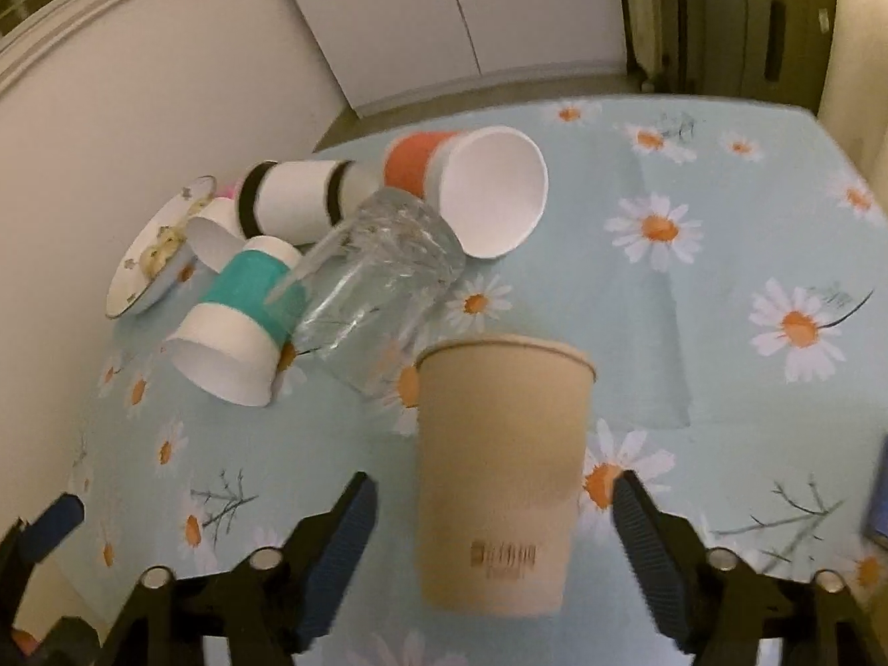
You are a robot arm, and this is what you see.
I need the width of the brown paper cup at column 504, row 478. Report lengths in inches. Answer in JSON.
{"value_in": 2.1}

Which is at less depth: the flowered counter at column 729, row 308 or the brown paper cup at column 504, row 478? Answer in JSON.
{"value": "brown paper cup"}

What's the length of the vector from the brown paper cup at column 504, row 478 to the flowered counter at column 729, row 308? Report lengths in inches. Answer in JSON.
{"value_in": 5.9}

